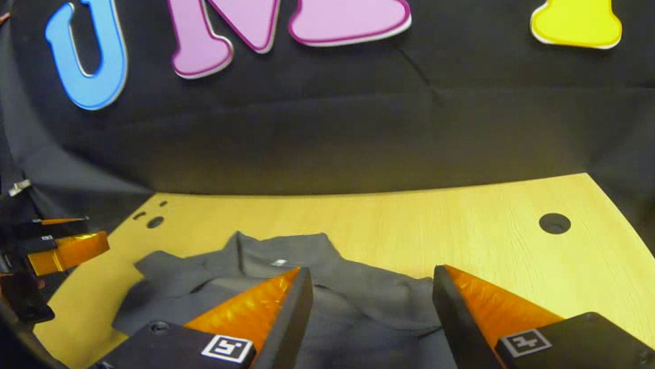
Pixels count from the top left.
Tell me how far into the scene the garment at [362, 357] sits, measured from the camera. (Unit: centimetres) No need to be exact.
Approx. 26 cm
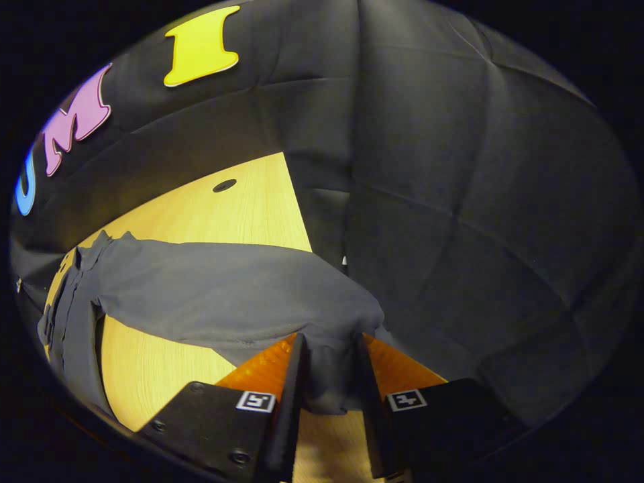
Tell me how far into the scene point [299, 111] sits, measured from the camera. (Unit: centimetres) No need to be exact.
Approx. 43 cm
